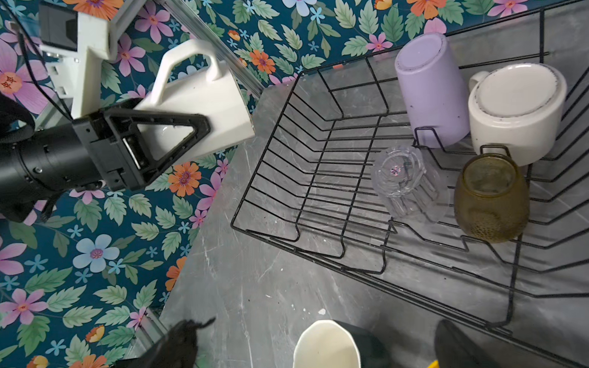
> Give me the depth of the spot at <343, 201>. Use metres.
~0.465 metres.
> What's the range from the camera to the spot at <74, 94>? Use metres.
~0.244 metres.
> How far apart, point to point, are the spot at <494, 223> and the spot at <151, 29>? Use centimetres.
~87.6 centimetres.
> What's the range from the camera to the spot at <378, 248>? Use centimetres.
~36.8 centimetres.
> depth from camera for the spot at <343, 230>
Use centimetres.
~42.2 centimetres.
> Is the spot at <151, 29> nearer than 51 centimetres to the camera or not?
No.
